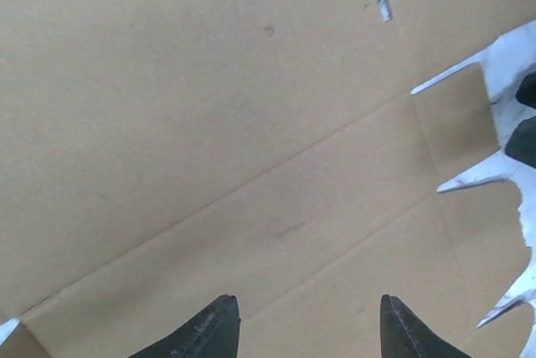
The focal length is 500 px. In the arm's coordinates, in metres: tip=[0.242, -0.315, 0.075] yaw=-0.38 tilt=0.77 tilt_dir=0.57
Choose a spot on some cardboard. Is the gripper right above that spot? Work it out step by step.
Cardboard: at (155, 125)
Going straight down, the gripper lands at: (236, 254)
Error right in the picture ~ -0.028 m
Error up in the picture ~ 0.050 m
Picture right, in the arm's axes = (cos(yaw), sin(yaw)) = (cos(-0.38), sin(-0.38)) = (0.929, -0.371)
Picture up, in the arm's axes = (-sin(yaw), cos(yaw)) = (0.371, 0.929)
Move = error right * picture right + error up * picture up = -0.028 * (0.929, -0.371) + 0.050 * (0.371, 0.929) = (-0.007, 0.057) m
Target = tip + move = (0.242, -0.315) + (-0.007, 0.057) = (0.235, -0.258) m
Length of the move = sqrt((-0.007)**2 + 0.057**2) = 0.057 m
Lined up (within 0.02 m)? 0.057 >= 0.02, so no
